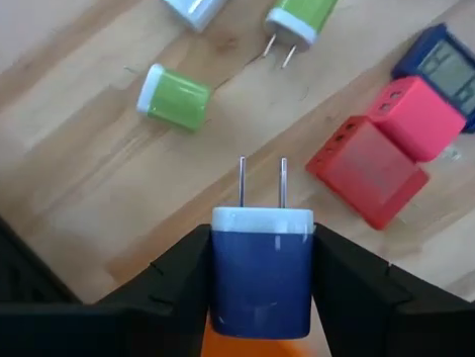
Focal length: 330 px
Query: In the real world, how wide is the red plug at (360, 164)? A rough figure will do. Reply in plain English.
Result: Roughly 57 mm.
